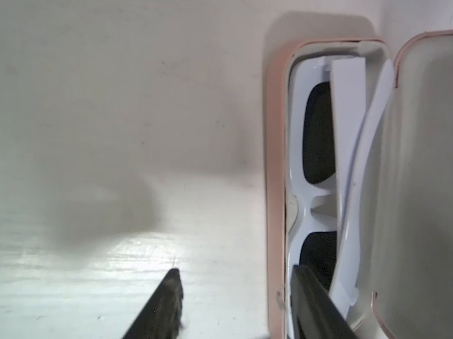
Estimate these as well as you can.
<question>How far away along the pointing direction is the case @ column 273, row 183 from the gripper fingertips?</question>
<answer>1.6in.</answer>
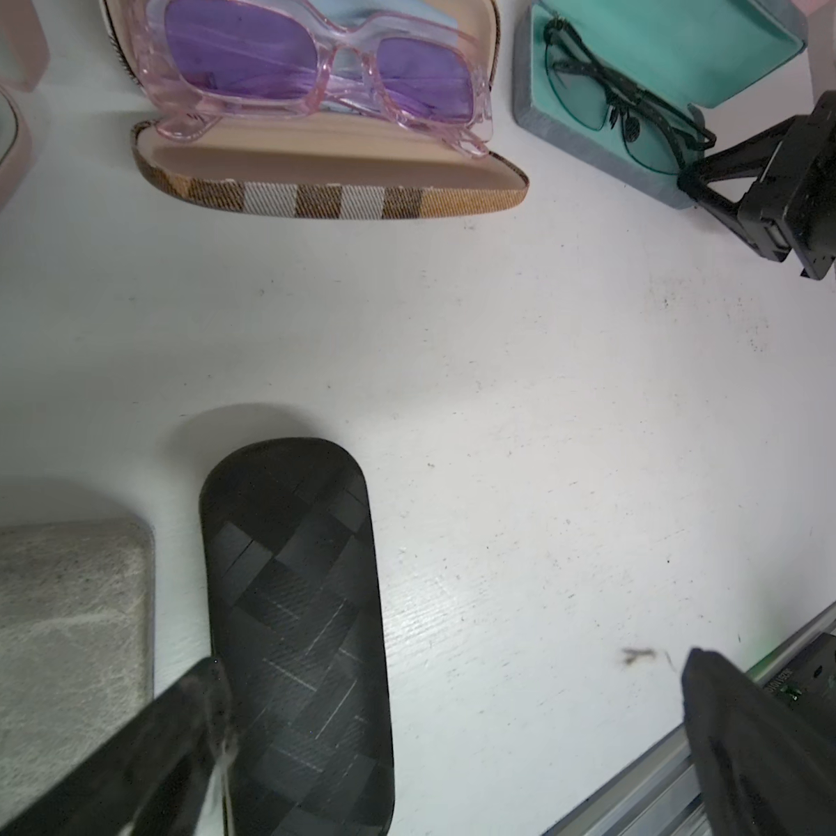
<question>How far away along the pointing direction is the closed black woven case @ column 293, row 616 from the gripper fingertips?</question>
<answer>2.2in.</answer>
